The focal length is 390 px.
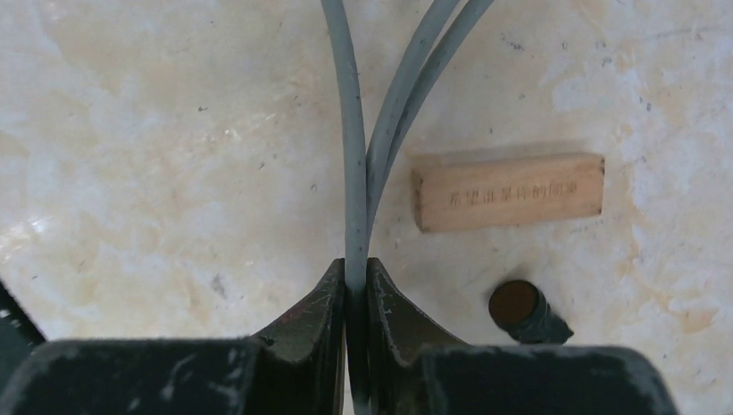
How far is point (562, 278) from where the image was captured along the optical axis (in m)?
0.179

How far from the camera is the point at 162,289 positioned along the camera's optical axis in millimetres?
165

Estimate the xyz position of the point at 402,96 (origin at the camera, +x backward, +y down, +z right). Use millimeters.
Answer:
(-149, -42, 14)

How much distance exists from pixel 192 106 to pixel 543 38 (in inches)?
5.51

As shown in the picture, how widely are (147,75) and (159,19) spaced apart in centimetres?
2.1

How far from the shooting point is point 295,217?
0.531 feet

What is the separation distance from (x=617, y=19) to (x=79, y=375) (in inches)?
7.68

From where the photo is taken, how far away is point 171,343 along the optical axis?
1.33 inches

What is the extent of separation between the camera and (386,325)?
0.276ft

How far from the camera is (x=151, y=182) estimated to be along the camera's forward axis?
154 millimetres

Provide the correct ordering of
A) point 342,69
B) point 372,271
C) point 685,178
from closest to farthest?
point 372,271 < point 342,69 < point 685,178

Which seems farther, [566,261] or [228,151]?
[566,261]

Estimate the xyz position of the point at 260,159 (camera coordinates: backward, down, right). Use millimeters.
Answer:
(-155, -19, -43)

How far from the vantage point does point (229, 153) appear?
0.504 feet

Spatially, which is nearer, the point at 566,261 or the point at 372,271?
the point at 372,271

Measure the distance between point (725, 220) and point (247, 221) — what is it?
219mm

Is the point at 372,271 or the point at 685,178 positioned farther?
the point at 685,178

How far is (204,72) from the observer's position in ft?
0.479

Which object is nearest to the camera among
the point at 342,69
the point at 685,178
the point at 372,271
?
the point at 372,271

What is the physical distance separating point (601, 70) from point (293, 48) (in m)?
0.125

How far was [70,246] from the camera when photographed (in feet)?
0.516

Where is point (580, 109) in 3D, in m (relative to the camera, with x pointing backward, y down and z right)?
(-0.160, -0.041, 0.090)

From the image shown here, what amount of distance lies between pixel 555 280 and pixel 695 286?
7.3 cm
